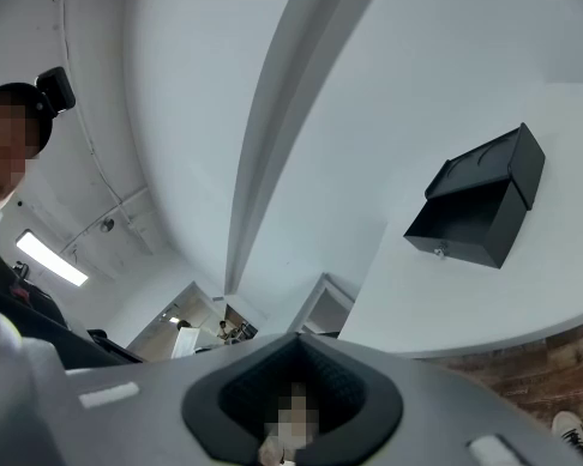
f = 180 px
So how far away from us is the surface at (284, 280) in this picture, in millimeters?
Roughly 1609 mm
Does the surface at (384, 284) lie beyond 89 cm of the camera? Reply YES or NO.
NO
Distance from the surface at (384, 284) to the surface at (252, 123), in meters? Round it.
Roughly 0.75 m
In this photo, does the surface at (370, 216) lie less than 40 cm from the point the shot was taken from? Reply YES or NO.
NO
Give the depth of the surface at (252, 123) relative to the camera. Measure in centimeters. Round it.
Roughly 68 cm
